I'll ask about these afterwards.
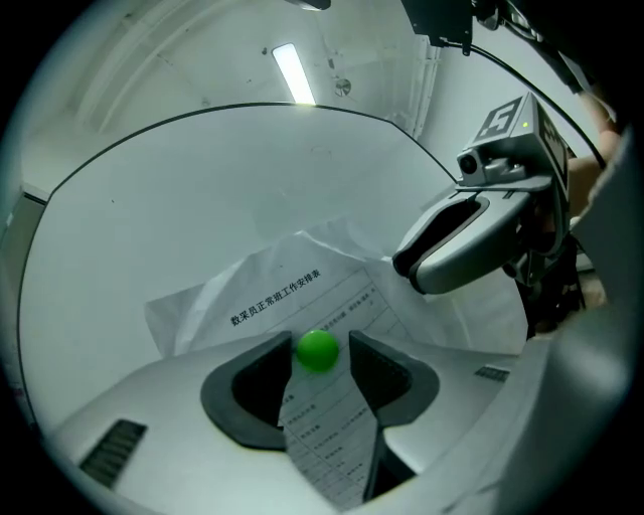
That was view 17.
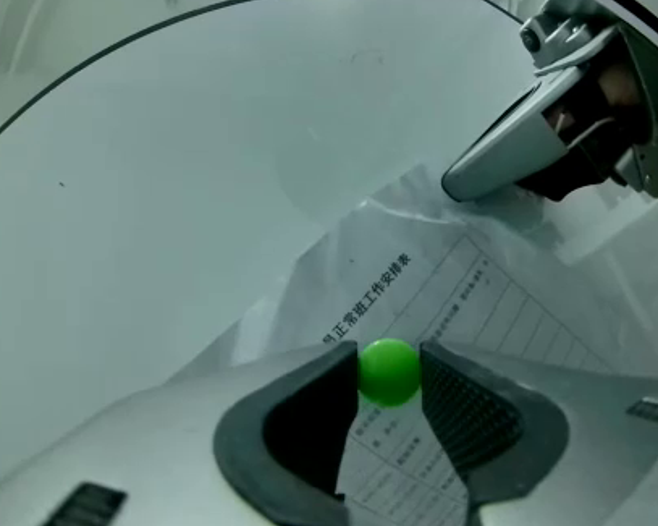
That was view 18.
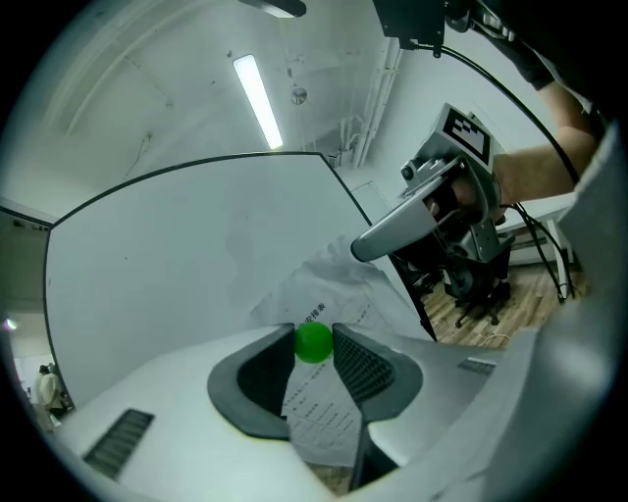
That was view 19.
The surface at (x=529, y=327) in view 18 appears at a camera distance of 11.8 cm.
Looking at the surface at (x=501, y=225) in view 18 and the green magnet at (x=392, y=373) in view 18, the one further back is the surface at (x=501, y=225) in view 18.
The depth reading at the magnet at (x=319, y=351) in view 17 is 9.2 cm.
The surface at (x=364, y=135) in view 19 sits 215.0 cm from the camera.
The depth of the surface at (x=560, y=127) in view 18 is 7.1 cm.
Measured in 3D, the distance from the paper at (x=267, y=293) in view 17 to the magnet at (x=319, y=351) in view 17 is 5.6 cm.
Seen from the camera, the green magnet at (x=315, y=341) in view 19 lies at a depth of 11.0 cm.
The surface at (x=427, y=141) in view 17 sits 206.8 cm from the camera.
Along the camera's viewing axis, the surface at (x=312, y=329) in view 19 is 11.4 cm out.
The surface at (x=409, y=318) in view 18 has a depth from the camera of 12.6 cm.
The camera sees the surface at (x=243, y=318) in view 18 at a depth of 13.2 cm.
